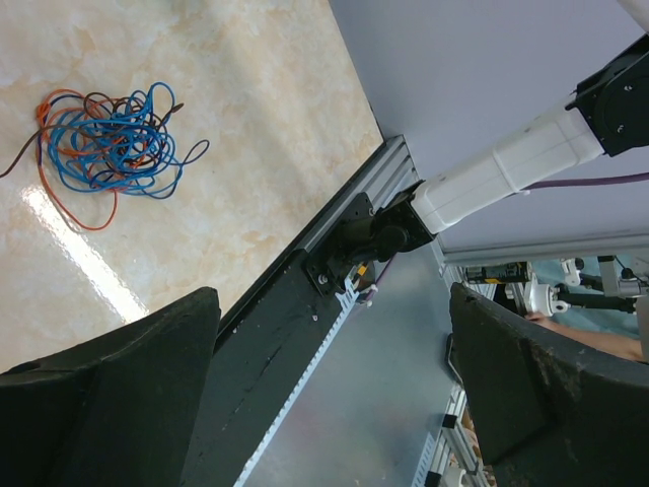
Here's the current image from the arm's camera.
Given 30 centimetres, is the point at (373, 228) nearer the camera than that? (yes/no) no
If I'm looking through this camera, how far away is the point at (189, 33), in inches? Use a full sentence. The camera is separated from the point at (189, 33) by 16.4 inches.
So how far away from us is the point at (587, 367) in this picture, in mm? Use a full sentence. Measured from the camera, the point at (587, 367) is 72 millimetres away.
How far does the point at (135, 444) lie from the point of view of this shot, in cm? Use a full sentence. Looking through the camera, the point at (135, 444) is about 8.8 centimetres away.
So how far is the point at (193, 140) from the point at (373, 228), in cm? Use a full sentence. The point at (373, 228) lies at a distance from the point at (193, 140) of about 24.7 centimetres.
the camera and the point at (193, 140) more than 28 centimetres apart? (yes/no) yes
